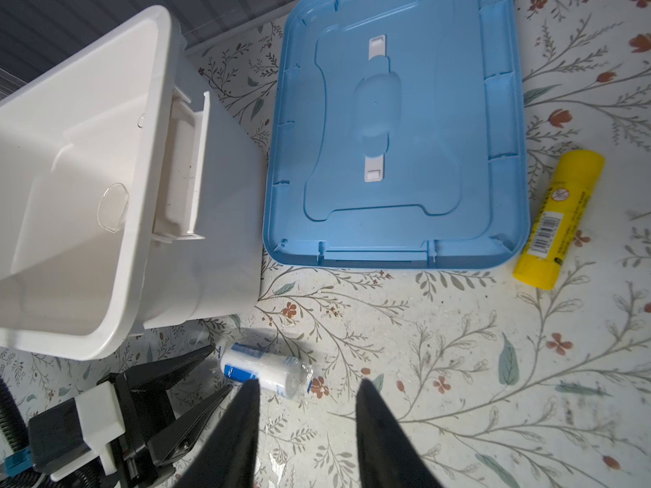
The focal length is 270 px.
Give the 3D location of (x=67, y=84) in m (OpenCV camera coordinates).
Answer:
(-0.252, -0.146, 0.246)

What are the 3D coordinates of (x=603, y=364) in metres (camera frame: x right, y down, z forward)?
(0.189, 0.077, 0.203)

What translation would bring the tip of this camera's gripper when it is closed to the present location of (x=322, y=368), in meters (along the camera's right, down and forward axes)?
(0.003, 0.066, 0.176)

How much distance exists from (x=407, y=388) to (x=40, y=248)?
1.510ft

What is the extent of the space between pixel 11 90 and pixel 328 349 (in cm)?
89.2

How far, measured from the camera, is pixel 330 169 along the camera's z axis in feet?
0.994

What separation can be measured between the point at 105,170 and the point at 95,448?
35.3cm

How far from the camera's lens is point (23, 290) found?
0.312m

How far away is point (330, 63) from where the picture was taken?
1.082 feet

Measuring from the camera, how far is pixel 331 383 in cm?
26.6

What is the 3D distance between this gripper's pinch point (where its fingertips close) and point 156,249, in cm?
13.1

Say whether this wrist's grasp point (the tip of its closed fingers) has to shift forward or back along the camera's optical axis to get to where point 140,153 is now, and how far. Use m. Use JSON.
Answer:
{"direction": "forward", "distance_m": 0.068}

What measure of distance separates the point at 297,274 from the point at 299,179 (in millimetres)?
103

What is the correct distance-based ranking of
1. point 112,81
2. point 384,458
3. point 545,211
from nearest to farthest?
1. point 384,458
2. point 545,211
3. point 112,81

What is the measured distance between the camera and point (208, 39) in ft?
1.524

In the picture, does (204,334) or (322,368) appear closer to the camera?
(322,368)

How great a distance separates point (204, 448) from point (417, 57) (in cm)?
34.5

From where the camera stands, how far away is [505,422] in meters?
0.215

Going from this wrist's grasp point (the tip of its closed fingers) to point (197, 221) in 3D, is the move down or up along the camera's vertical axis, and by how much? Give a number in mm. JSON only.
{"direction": "up", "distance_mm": 61}

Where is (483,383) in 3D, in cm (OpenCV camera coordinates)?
(12.2, 10.2, 22.4)

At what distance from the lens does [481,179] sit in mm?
247

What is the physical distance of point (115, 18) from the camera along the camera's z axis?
1.435 feet

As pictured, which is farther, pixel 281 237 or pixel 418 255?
pixel 281 237

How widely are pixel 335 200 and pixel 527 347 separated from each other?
199mm

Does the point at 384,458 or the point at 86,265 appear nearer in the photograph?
the point at 384,458

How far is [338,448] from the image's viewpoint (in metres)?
0.252

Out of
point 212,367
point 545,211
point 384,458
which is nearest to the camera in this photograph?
point 384,458
